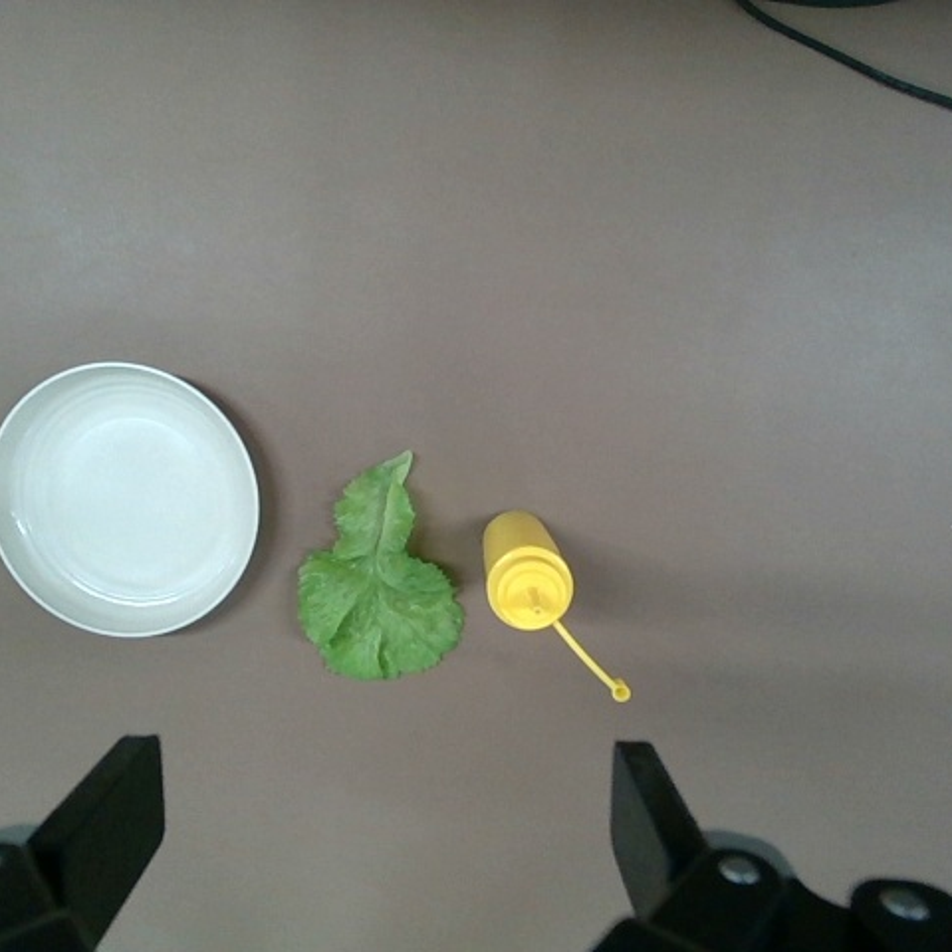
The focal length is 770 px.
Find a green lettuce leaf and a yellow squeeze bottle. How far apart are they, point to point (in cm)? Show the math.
Green lettuce leaf: pixel (381, 613), depth ~ 56.4 cm
Yellow squeeze bottle: pixel (526, 574), depth ~ 41.6 cm
Offset across the image ~ 10.2 cm
Depth offset = 56.4 - 41.6 = 14.8 cm
Distance = sqrt(offset across the image**2 + depth offset**2) = sqrt(10.2**2 + 14.8**2) = 18.0 cm
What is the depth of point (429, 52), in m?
0.522
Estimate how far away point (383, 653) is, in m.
0.570
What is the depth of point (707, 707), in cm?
57.5
